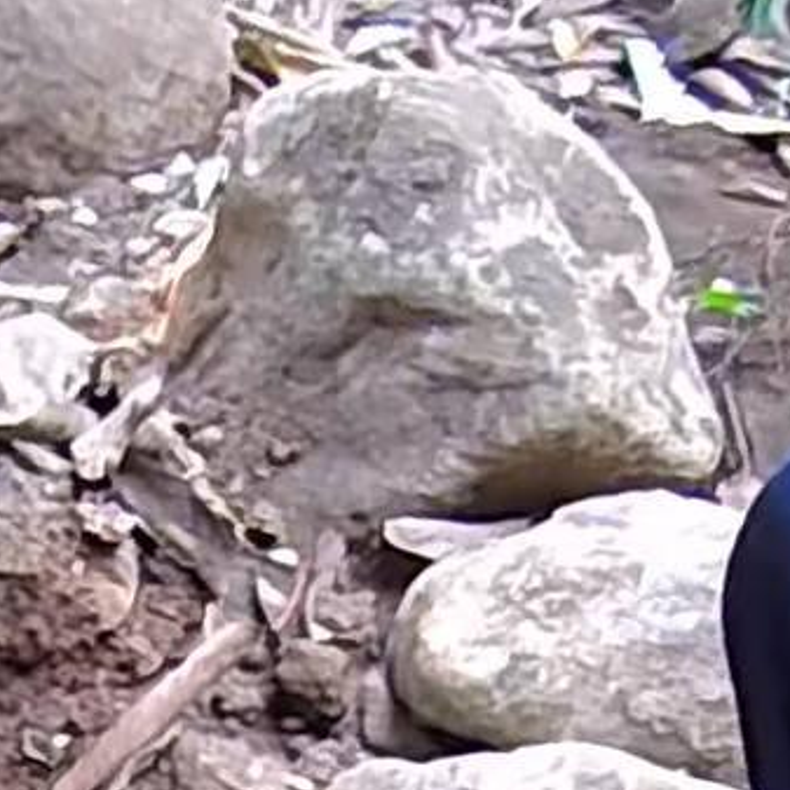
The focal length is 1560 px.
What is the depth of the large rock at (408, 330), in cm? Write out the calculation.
Endpoints: (161, 389), (711, 389)
True span ~ 32.4 cm
Apparent span = 711 - 161 = 550 px
Distance = focal length * true span / apparent span = 1560 * 32.4 / 550 = 91.9 cm
